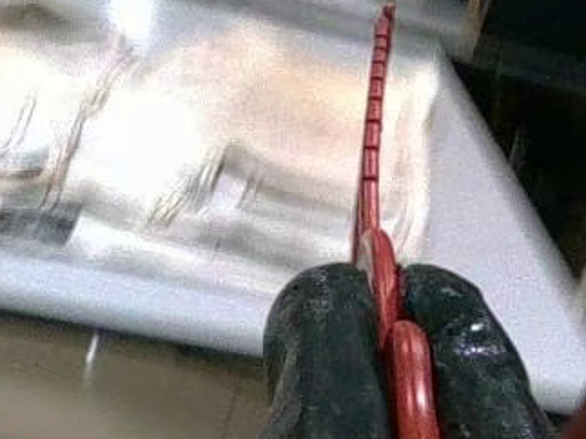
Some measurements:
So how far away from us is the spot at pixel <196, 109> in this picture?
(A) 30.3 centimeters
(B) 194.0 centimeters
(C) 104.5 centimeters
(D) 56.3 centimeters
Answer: D
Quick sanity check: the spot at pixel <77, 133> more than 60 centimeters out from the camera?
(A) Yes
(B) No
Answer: B
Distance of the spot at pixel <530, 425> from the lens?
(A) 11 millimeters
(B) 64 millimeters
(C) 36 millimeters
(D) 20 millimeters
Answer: B
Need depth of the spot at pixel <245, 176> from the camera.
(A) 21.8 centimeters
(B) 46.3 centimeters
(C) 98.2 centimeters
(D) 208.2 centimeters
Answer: B
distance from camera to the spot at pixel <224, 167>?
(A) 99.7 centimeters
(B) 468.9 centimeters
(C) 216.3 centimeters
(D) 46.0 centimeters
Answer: D
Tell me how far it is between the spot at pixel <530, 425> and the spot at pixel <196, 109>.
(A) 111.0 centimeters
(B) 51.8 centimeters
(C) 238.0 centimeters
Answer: B
